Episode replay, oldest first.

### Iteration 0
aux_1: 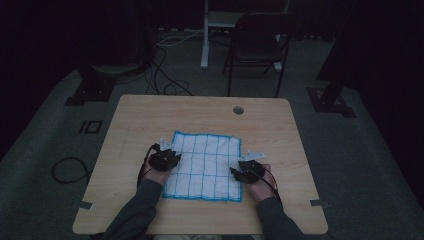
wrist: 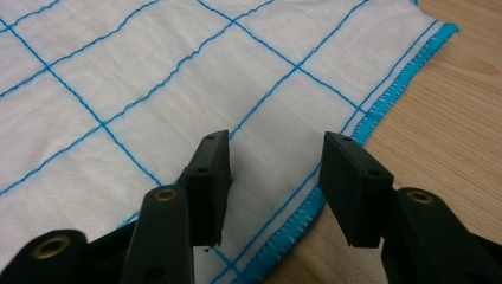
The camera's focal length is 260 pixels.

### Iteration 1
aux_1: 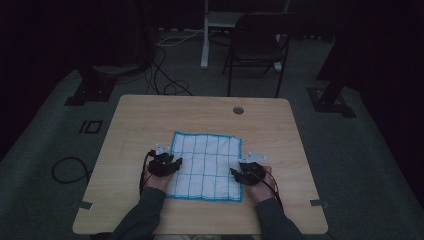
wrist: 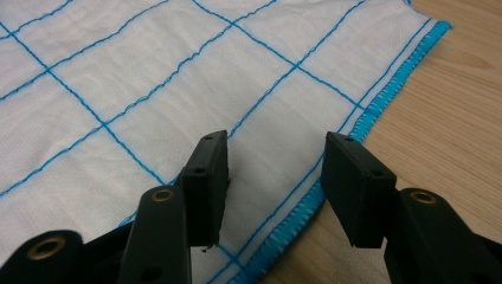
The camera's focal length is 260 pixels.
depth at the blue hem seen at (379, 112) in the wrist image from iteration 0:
13 centimetres.
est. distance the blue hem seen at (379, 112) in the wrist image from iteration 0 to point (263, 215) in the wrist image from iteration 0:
8 centimetres.
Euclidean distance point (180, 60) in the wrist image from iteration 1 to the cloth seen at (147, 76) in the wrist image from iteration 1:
2 centimetres.
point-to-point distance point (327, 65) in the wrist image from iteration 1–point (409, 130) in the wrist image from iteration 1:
5 centimetres.
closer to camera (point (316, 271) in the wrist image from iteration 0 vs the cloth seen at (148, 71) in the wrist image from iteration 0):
Point (316, 271) in the wrist image from iteration 0.
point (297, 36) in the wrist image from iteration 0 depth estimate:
15 centimetres.
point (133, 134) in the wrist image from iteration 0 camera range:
12 centimetres.
